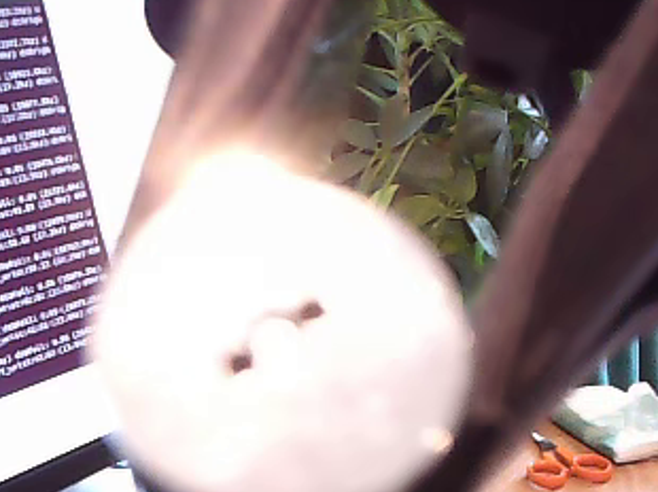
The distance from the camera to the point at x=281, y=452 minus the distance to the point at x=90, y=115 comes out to -0.451 meters.
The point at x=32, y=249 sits 0.480 meters from the camera.
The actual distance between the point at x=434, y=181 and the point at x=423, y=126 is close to 0.046 meters.
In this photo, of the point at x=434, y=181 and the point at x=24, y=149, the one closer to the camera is the point at x=24, y=149.
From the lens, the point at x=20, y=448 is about 0.470 meters away.
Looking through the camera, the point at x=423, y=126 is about 0.730 meters away.
